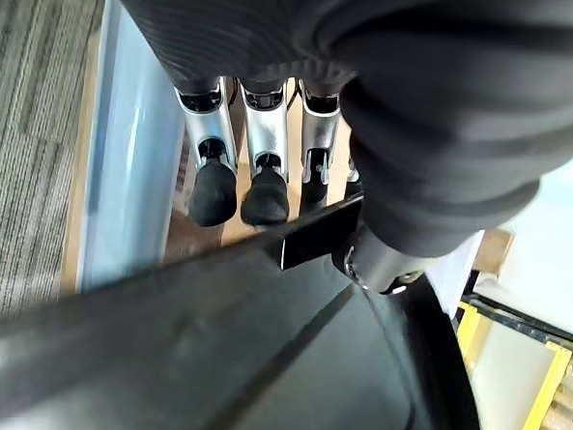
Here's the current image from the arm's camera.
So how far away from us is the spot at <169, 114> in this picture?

14.9 centimetres

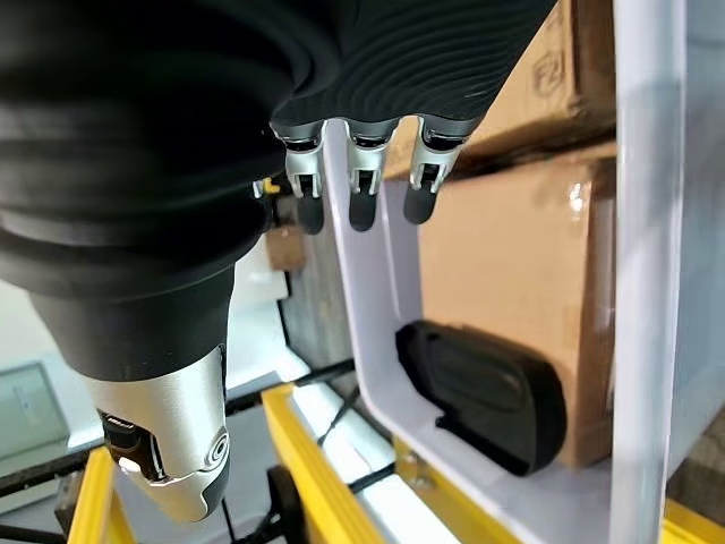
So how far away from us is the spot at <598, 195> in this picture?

31.2 centimetres

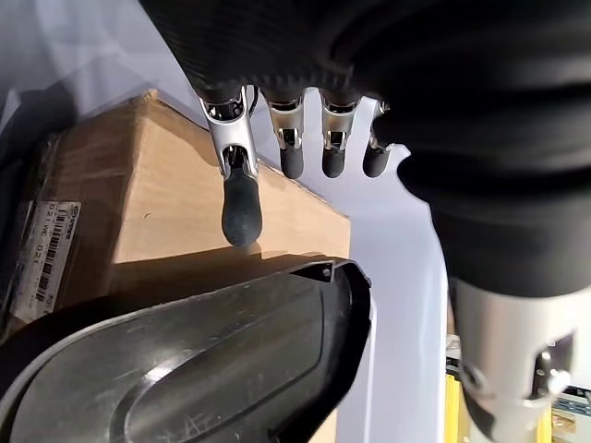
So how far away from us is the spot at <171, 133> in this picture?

16.1 centimetres

